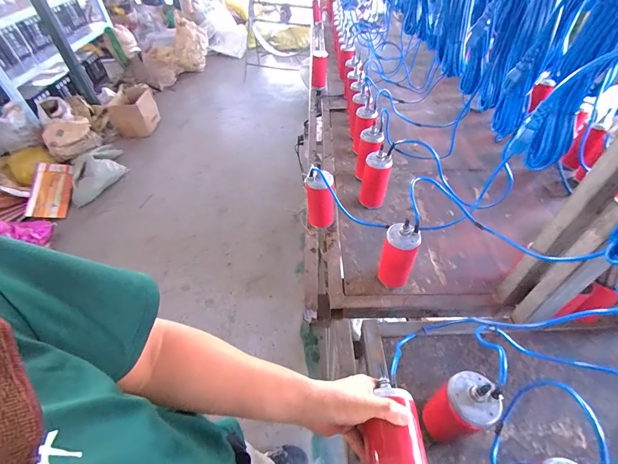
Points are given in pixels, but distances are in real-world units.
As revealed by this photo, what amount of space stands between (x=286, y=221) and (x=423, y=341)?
1.481 m

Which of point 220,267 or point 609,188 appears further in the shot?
point 220,267

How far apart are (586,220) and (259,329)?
137.8 centimetres

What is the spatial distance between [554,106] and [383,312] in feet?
1.762

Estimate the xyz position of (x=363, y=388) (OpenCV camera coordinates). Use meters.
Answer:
(0.078, 0.224, 0.438)

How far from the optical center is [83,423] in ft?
0.673

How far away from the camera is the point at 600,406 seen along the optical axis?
0.595 meters

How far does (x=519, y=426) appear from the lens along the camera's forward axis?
57.9 centimetres

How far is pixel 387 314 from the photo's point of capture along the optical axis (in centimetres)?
78.7

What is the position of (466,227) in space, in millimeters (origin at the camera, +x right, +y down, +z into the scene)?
(458, -13, 887)

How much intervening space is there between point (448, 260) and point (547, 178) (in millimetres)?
547

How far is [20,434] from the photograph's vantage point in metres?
0.145

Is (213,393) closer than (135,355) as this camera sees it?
No

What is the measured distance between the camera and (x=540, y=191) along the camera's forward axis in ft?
3.408

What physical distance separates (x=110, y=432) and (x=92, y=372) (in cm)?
4.9

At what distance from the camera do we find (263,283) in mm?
1727

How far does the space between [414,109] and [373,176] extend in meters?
0.627

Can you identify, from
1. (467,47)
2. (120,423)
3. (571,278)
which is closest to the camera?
(120,423)

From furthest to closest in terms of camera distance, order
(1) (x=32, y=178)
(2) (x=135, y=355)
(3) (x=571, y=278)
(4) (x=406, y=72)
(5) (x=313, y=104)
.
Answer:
1. (1) (x=32, y=178)
2. (5) (x=313, y=104)
3. (4) (x=406, y=72)
4. (3) (x=571, y=278)
5. (2) (x=135, y=355)

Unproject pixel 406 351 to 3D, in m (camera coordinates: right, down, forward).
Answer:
(0.215, 0.265, 0.678)

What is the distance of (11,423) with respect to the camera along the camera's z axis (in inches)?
5.66

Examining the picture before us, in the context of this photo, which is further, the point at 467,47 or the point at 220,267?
the point at 220,267

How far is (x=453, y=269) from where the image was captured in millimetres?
827
